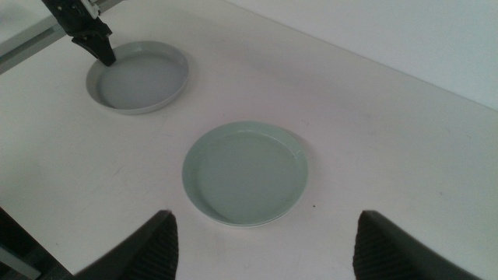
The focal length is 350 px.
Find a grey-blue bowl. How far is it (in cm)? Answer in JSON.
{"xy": [140, 78], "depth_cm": 66.7}
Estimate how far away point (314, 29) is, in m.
0.73
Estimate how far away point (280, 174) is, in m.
0.52
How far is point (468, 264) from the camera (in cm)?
43.6
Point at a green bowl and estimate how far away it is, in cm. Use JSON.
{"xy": [245, 175], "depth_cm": 52.3}
